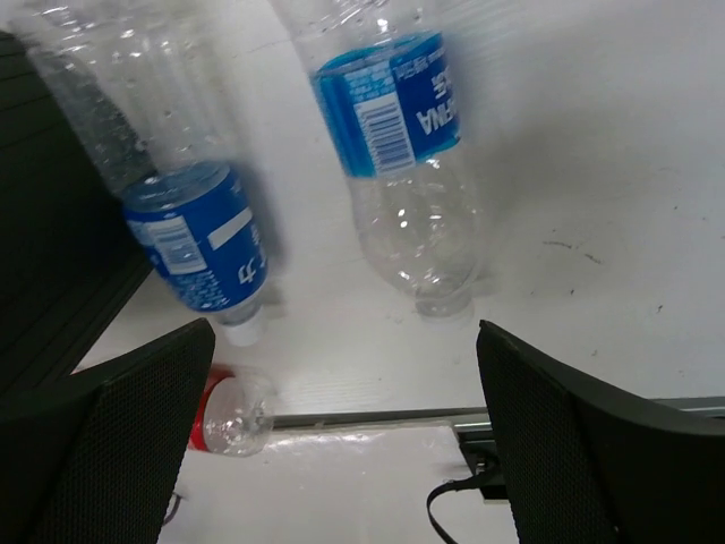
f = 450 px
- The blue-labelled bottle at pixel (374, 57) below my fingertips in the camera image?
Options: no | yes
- no
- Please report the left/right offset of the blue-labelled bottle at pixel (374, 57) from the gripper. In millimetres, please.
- right by 10 mm
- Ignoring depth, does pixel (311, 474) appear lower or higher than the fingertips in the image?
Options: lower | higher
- lower
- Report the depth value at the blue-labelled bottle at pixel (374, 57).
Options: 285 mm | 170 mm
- 170 mm
